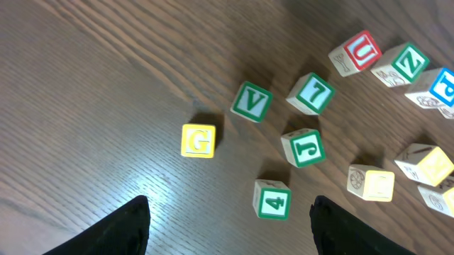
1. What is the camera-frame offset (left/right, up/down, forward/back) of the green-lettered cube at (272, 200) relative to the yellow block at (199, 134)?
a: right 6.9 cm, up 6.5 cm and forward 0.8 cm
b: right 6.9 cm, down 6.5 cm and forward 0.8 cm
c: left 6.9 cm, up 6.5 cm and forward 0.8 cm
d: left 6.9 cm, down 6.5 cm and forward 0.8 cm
b
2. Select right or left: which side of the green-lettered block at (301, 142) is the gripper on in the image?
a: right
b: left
b
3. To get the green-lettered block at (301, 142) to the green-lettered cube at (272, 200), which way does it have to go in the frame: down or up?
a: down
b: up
a
